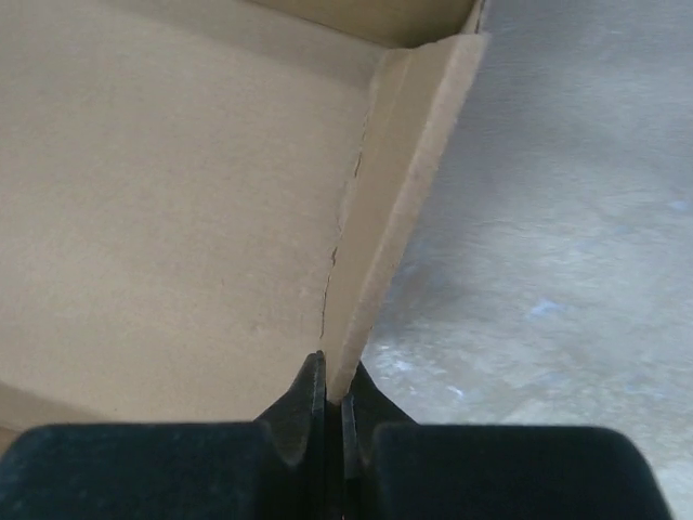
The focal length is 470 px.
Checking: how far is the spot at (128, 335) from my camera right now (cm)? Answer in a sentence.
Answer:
The camera is separated from the spot at (128, 335) by 16.9 centimeters.
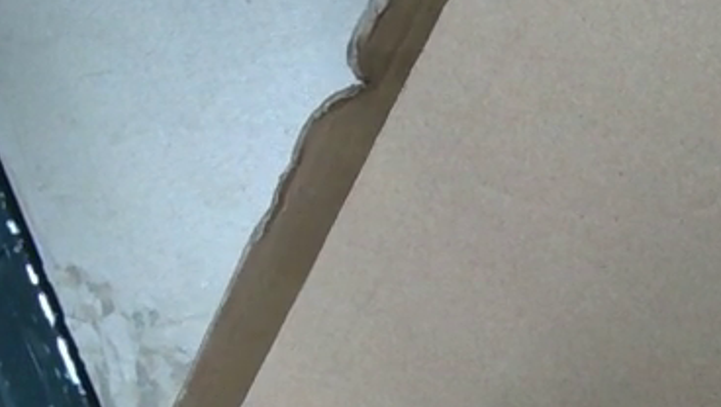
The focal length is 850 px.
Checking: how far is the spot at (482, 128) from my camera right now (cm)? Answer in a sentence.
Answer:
The camera is separated from the spot at (482, 128) by 14.7 centimeters.
